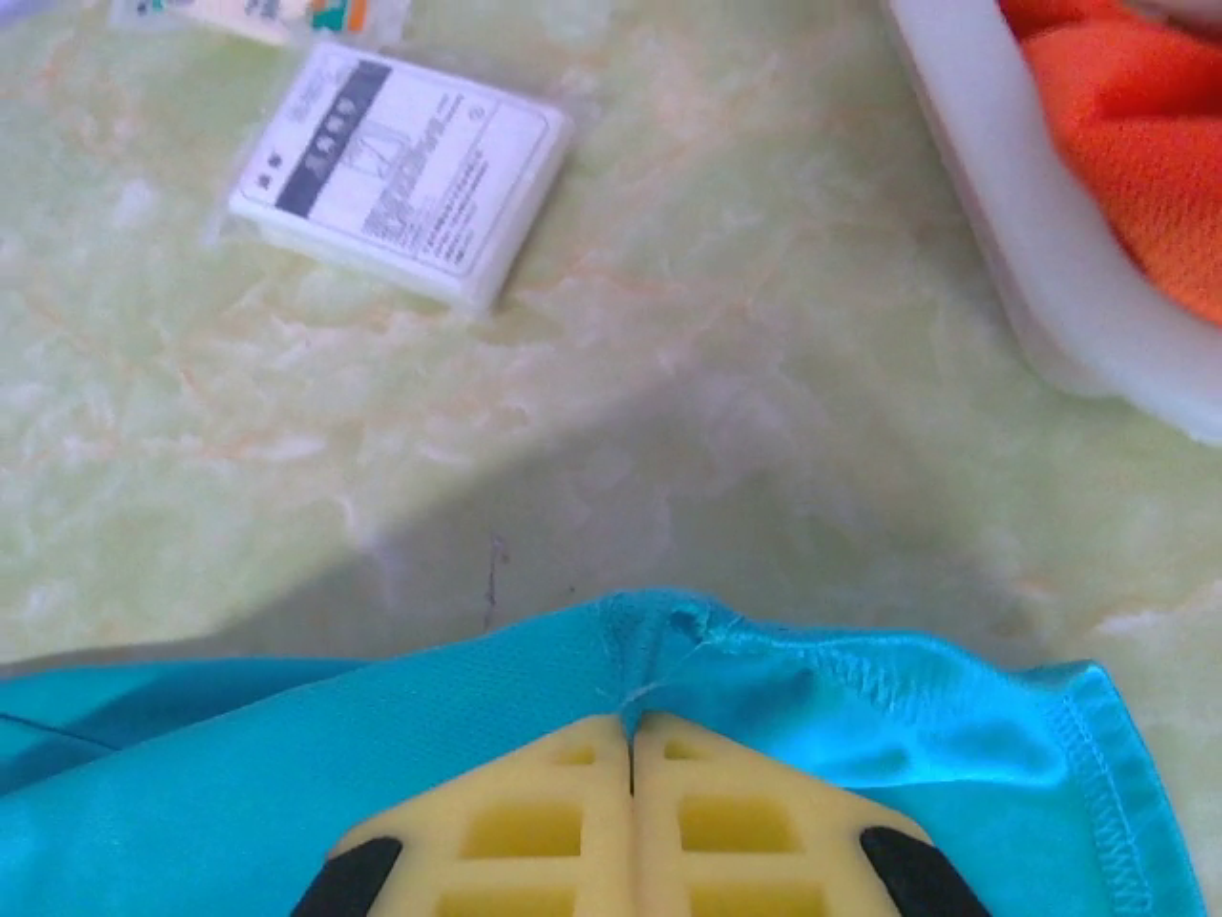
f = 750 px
The true width of the white packet at (396, 170) is 6.9 centimetres.
